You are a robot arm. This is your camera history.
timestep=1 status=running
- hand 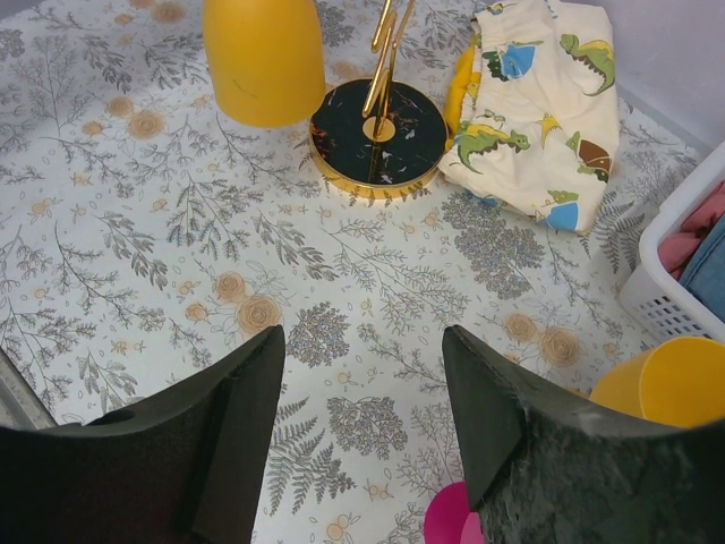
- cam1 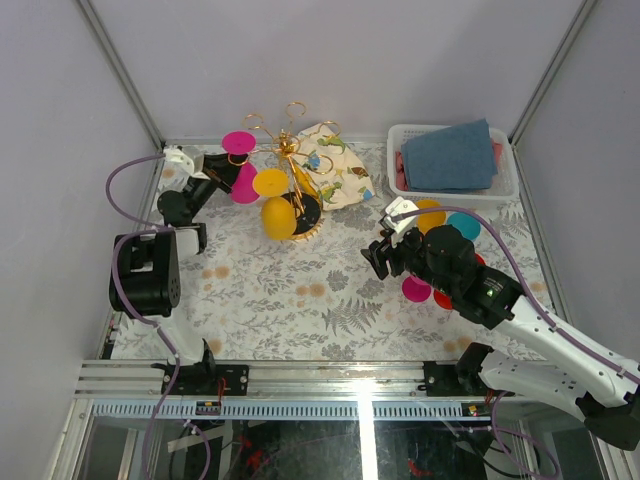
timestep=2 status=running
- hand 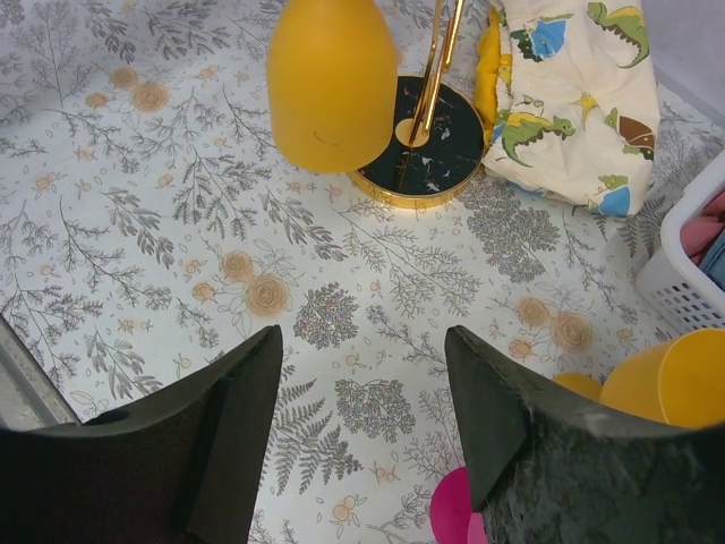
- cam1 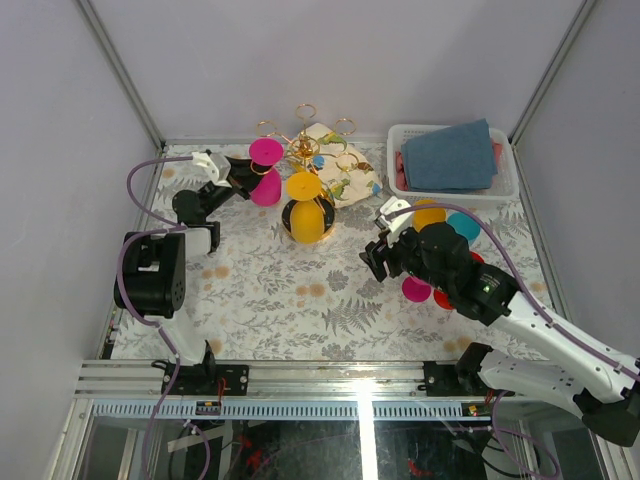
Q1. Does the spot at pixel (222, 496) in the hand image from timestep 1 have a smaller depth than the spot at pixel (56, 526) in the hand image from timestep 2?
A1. No.

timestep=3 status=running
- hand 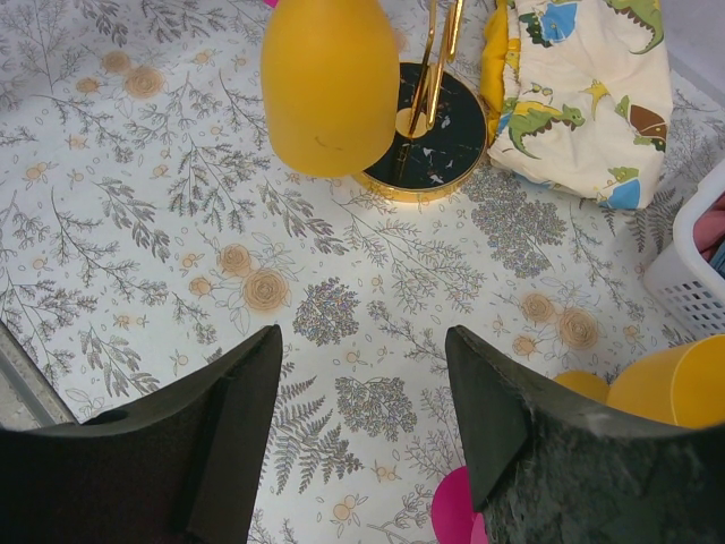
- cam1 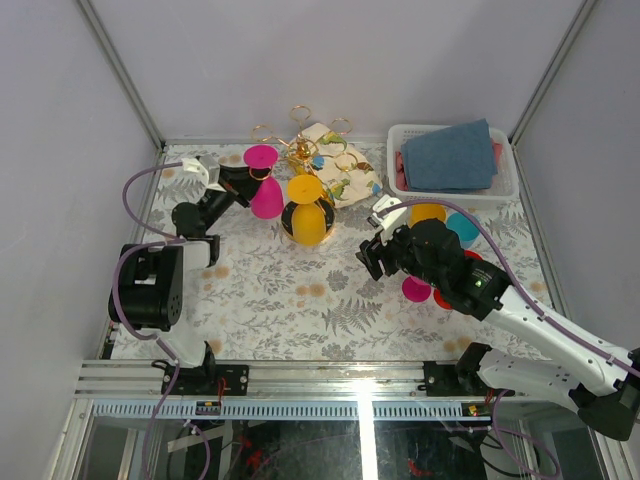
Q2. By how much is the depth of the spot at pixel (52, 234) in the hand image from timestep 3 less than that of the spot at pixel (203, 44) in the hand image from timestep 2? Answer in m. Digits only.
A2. 0.103

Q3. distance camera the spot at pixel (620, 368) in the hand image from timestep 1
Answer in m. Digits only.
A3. 0.283

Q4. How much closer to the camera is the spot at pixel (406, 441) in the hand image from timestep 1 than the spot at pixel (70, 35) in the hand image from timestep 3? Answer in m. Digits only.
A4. 0.085

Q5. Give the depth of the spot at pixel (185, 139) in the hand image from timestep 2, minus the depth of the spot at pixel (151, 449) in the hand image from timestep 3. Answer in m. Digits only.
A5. 0.396

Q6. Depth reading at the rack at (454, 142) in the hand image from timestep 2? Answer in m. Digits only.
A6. 0.454

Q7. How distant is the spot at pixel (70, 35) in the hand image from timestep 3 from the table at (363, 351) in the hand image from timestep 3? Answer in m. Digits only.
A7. 0.453

